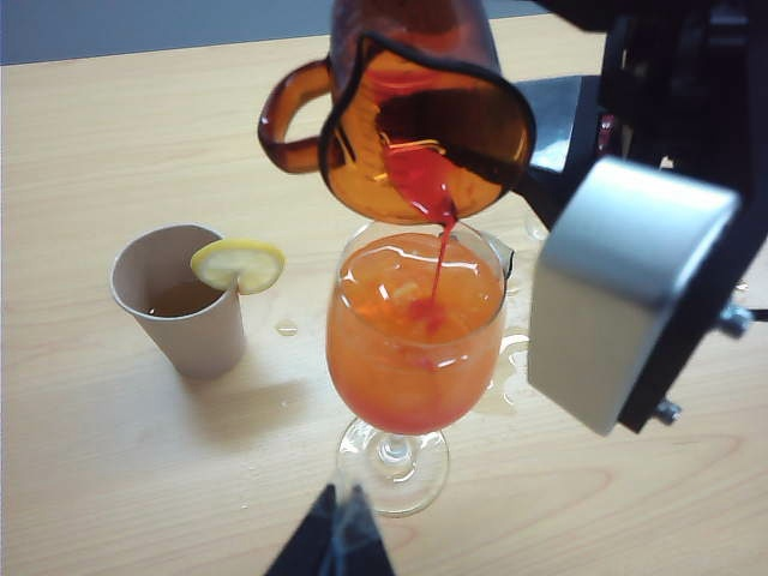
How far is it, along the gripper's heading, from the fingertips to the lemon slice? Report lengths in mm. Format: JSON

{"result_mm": 226}

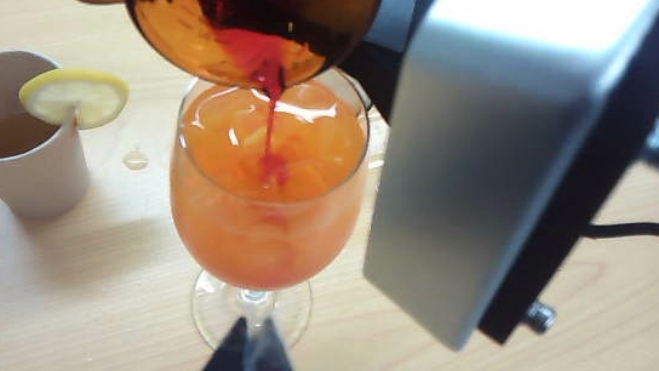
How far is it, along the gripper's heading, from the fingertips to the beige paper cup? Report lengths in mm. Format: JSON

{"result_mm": 238}

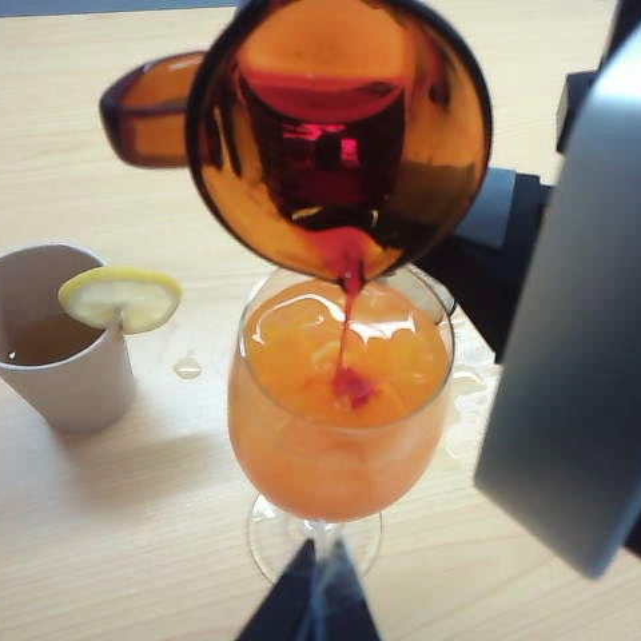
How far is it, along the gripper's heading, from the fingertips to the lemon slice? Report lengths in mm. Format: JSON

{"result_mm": 192}

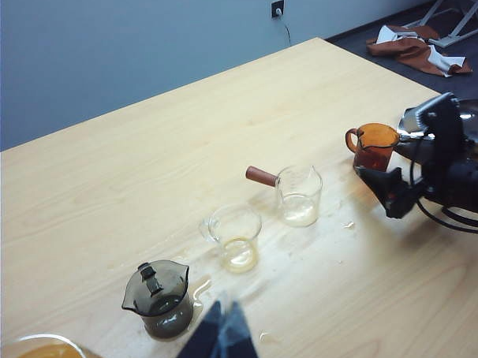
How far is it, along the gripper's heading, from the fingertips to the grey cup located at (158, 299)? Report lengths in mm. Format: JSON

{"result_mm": 212}

